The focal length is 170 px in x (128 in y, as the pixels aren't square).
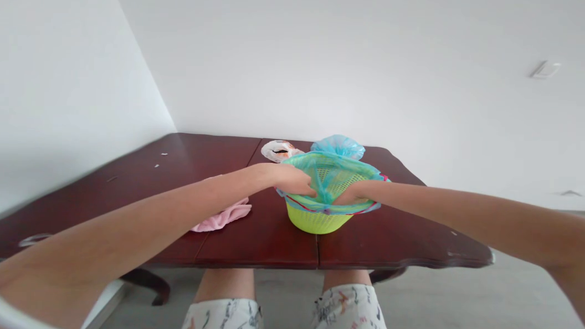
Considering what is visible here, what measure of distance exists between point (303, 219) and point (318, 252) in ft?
0.367

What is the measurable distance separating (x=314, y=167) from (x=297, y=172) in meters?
0.148

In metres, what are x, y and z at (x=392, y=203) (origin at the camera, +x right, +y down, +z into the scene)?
(0.186, 0.097, 0.310)

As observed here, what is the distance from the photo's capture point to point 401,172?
891mm

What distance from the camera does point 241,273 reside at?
0.536 meters

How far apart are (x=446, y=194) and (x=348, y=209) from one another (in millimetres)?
157

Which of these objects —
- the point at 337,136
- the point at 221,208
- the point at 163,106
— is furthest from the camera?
the point at 163,106

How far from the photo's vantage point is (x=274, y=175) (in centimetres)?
30.7

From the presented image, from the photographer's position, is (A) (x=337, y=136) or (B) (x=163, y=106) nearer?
(A) (x=337, y=136)

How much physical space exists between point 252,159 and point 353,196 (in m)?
0.603

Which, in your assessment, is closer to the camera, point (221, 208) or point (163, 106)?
point (221, 208)

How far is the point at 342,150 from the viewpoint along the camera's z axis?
706 mm

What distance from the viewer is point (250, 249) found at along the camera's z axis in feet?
1.467

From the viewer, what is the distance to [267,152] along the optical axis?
0.780 metres

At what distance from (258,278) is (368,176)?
33.80 inches

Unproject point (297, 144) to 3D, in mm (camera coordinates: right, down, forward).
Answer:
(35, -173, 1137)

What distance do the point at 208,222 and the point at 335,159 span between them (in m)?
0.420

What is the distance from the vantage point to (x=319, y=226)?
49.3 cm

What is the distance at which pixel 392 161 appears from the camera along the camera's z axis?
98.0 centimetres

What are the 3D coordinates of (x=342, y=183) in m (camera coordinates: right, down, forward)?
(0.162, 0.082, 0.546)

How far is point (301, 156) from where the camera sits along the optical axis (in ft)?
1.631

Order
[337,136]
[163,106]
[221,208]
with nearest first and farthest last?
[221,208] < [337,136] < [163,106]
